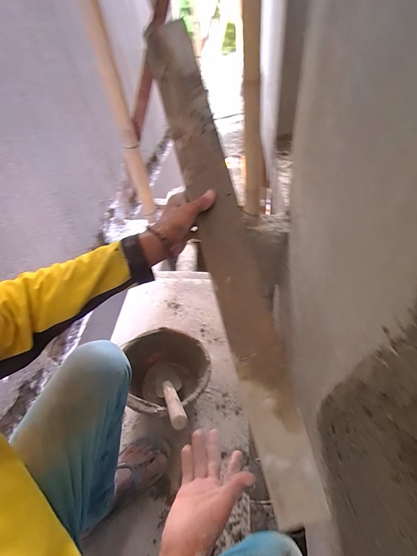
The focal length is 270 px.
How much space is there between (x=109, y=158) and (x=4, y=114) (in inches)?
23.16

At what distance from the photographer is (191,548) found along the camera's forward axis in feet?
1.065

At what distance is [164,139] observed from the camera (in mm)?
2506

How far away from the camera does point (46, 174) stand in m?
1.072

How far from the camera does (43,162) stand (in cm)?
104.7

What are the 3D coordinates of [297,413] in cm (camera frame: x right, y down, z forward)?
(13.0, 19.6, 39.7)

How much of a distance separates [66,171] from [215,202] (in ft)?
3.561

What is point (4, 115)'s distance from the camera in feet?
2.807

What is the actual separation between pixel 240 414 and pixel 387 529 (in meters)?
0.396

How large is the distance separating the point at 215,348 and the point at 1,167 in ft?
2.968

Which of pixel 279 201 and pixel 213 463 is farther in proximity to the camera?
pixel 279 201

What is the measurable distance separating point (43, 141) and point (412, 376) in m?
1.297

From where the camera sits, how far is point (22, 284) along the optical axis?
0.369 metres

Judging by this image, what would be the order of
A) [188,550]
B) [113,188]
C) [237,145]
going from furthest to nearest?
1. [237,145]
2. [113,188]
3. [188,550]

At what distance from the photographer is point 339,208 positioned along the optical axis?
673 mm

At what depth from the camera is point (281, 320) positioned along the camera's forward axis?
47.93 inches

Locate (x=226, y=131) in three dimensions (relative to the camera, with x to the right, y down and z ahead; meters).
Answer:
(0.143, -1.163, 2.174)

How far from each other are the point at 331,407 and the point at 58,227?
117.4cm

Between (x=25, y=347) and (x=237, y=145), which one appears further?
(x=237, y=145)

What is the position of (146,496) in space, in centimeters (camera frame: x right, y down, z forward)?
(-15.2, 53.3, 66.9)

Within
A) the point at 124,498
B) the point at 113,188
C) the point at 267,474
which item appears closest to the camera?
the point at 267,474

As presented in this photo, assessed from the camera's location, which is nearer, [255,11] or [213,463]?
[213,463]

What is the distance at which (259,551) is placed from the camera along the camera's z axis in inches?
16.84
